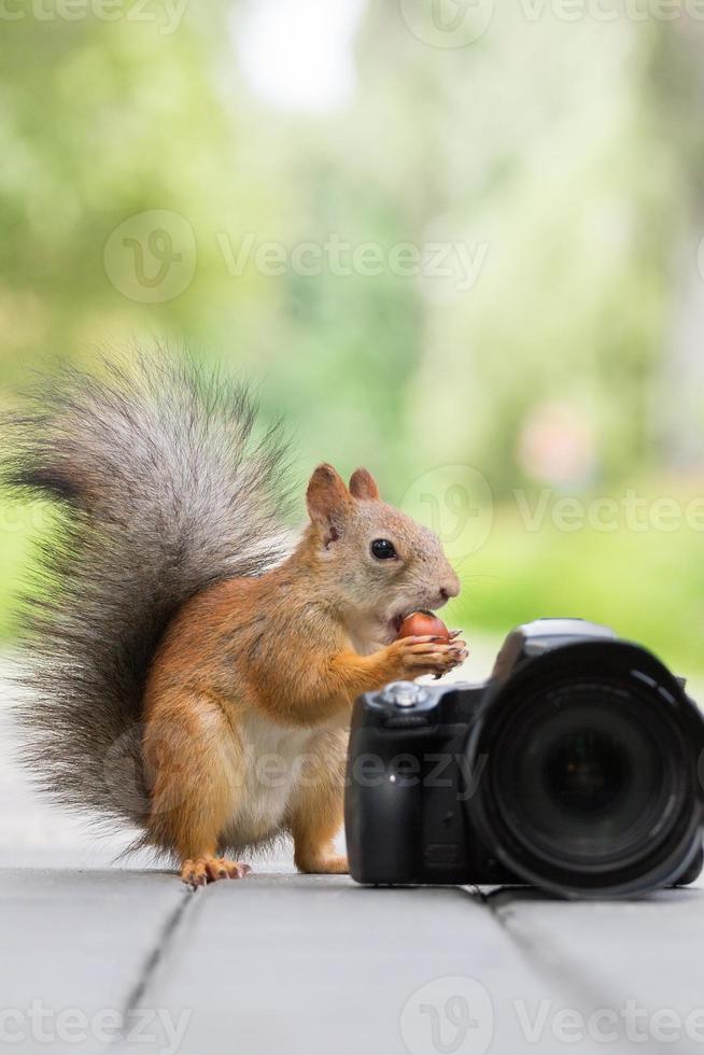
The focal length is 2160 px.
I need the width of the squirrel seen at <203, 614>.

~19.2 centimetres

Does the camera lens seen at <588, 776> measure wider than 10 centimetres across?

no

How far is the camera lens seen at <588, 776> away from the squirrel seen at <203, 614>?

~22.3 centimetres

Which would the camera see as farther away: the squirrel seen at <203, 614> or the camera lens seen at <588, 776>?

the squirrel

